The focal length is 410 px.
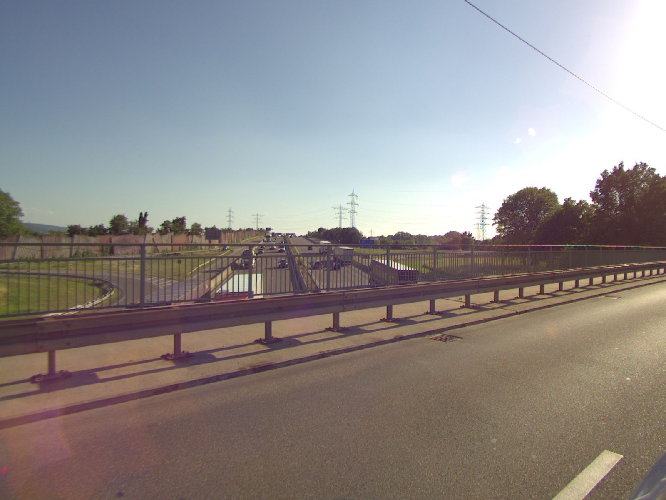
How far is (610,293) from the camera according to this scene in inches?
492

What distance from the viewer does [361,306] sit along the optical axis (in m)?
6.97

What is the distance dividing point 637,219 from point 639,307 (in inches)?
1610

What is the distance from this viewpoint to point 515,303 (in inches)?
387

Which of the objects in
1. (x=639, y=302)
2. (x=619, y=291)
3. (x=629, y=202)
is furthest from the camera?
(x=629, y=202)

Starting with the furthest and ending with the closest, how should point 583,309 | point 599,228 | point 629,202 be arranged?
point 629,202, point 599,228, point 583,309

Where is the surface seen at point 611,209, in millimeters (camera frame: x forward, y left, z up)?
(45434, -31609, 4397)

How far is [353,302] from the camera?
6868mm

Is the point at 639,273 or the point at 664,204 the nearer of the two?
the point at 639,273

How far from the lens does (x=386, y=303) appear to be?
7.33m

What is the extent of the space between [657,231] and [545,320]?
145 ft

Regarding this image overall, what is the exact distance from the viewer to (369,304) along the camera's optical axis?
708 cm

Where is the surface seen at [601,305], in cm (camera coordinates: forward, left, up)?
(1009, -674, -134)

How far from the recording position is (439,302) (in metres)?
9.98

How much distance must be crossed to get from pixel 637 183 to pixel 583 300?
43278mm

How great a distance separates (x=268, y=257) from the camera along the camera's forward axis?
10053mm

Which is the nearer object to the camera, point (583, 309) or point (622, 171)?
point (583, 309)

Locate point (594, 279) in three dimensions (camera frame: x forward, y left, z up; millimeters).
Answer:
(14610, -9504, -1036)

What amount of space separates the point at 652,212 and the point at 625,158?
8.32 metres

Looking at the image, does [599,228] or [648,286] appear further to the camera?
[599,228]

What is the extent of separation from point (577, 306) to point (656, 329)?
3.11m

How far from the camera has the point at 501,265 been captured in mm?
16861

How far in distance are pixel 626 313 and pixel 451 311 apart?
13.2 ft
